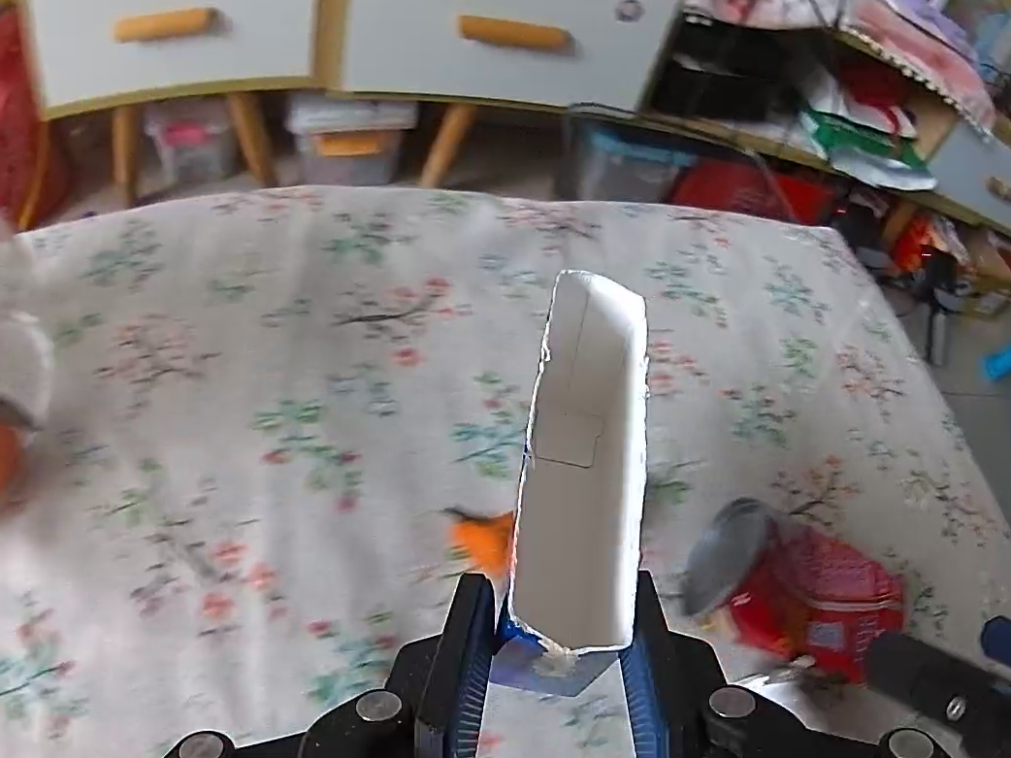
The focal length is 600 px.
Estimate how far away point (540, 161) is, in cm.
90.6
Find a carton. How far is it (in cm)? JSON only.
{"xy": [568, 614], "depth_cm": 10.5}
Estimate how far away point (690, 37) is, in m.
0.63
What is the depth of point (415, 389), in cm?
25.7
